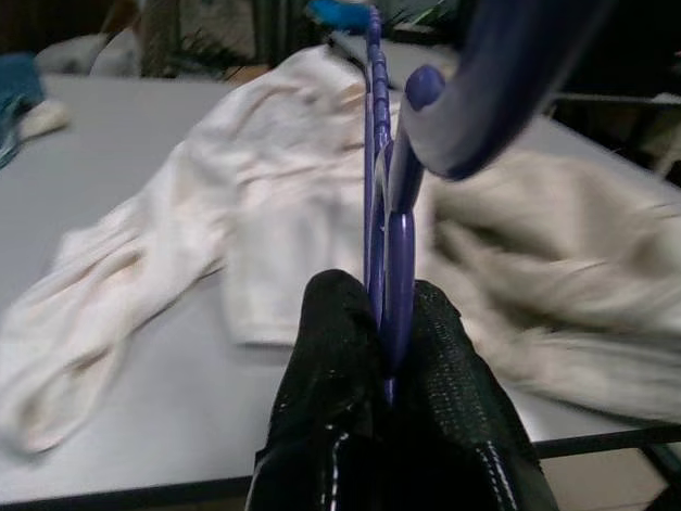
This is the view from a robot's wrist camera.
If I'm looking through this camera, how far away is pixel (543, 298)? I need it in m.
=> 0.254 m
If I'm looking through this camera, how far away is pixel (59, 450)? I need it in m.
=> 0.198 m
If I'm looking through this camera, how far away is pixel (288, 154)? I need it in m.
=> 0.358 m
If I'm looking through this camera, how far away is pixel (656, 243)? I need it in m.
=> 0.228 m
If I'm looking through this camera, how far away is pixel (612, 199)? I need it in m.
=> 0.266 m
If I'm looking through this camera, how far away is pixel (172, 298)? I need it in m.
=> 0.277 m
